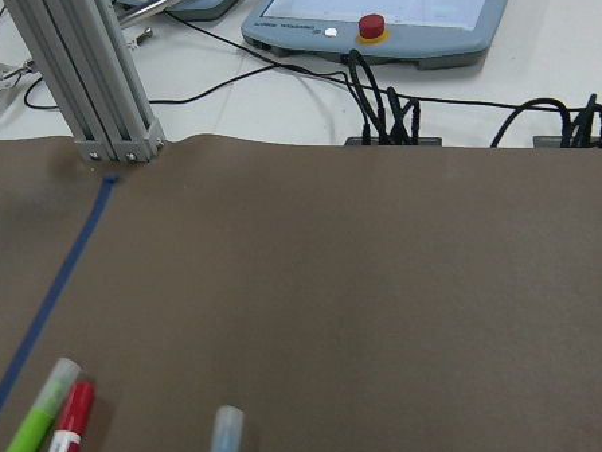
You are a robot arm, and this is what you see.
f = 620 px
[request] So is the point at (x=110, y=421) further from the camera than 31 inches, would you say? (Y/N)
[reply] N
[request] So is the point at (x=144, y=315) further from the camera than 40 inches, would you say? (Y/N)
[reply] N
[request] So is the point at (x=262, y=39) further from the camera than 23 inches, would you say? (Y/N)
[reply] Y
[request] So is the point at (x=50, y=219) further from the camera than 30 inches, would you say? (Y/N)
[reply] N
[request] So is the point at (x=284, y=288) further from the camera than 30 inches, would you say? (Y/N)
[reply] N
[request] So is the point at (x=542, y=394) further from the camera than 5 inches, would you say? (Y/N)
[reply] Y
